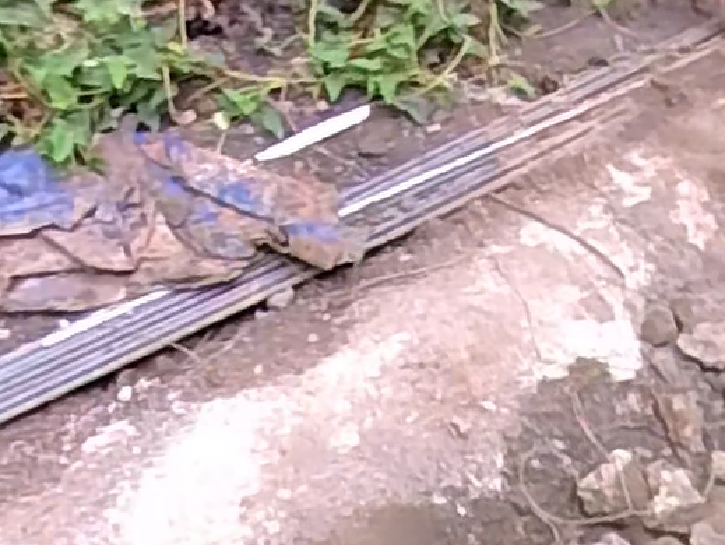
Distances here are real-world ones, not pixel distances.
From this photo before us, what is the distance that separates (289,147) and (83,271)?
440mm

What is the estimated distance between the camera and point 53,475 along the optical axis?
1311mm

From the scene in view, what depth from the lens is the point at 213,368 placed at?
146.1 centimetres

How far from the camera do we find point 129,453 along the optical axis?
4.362ft

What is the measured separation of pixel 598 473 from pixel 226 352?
1.773 feet

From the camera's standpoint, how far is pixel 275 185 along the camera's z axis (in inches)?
63.78

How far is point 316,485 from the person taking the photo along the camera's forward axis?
1291 mm

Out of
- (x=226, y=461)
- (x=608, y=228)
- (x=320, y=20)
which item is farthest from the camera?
(x=320, y=20)

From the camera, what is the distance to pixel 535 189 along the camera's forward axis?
1692 mm

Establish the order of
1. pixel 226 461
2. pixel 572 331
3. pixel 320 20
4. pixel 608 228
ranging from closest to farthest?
1. pixel 226 461
2. pixel 572 331
3. pixel 608 228
4. pixel 320 20

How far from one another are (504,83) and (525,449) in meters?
0.785

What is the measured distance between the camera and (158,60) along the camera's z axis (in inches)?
63.66

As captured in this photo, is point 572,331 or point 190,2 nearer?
point 572,331

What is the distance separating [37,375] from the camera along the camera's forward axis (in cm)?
143.2

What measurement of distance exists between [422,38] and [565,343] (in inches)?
25.70

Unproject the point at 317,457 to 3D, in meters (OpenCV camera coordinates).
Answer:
(-0.059, 0.239, 1.311)

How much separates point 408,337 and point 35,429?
0.546 metres

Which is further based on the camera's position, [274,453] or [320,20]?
[320,20]

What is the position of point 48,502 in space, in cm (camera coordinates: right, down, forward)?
(-40.4, 29.6, 127.4)

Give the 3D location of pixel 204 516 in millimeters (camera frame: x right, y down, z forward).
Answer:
(-198, 304, 1252)

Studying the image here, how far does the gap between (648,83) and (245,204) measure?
81.3cm

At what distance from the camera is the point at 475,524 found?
131.3cm
